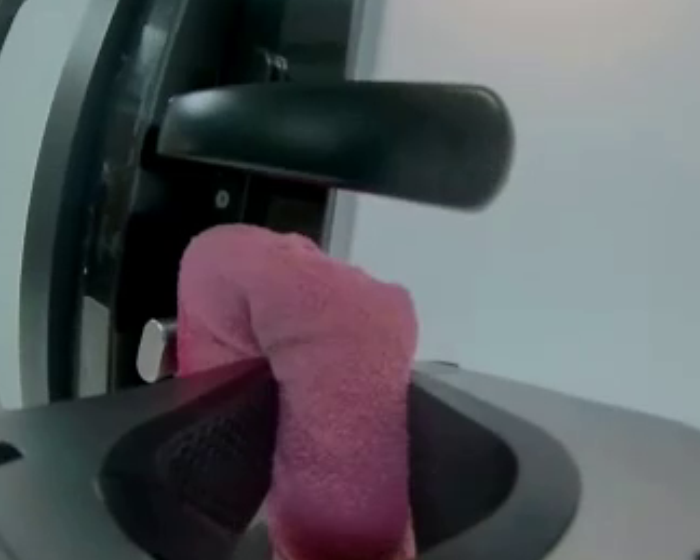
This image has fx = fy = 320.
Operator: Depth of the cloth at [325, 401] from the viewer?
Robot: Around 0.100 metres.
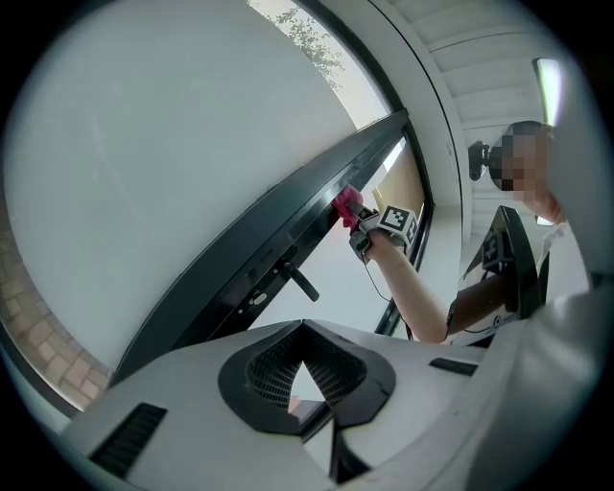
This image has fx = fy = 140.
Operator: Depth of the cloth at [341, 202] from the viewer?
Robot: Around 0.369 metres.
